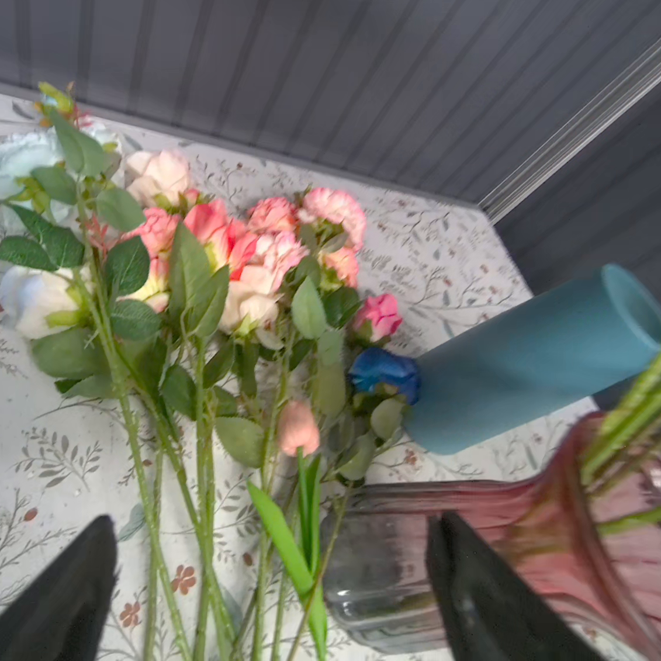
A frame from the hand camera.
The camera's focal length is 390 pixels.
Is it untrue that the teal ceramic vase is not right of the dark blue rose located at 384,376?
yes

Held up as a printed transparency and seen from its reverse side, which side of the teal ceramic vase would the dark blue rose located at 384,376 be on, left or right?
right

